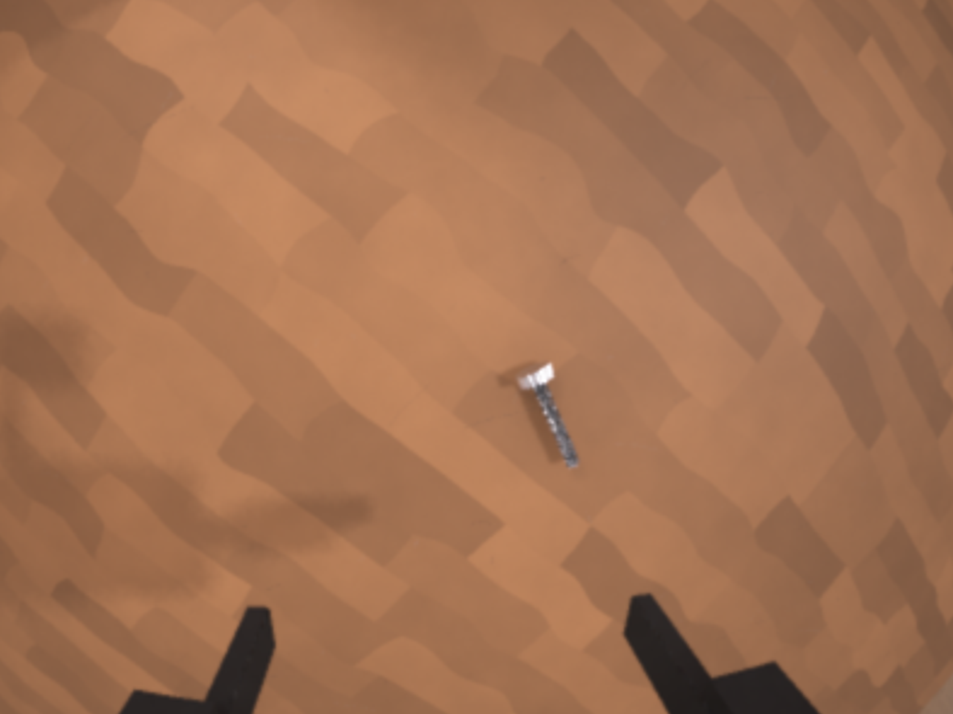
The gap from the gripper tips to the bolt is around 10.7 cm.
In the gripper frame, the vertical correction needed to align with pixel <68, 698> is 17.3 cm down.
In the wrist view, the vertical jog that puts the tool tip in line with pixel <794, 66> is 19.2 cm up.
The gripper's vertical error to pixel <349, 20>, expressed in its own frame, is 18.7 cm up.
From the viewpoint of this photo, pixel <794, 66> is 17.5 cm away.
In this image, the depth of pixel <349, 20> is roughly 18.1 cm.
The along-axis distance from the fingertips to pixel <68, 698> works out to 11.1 cm.
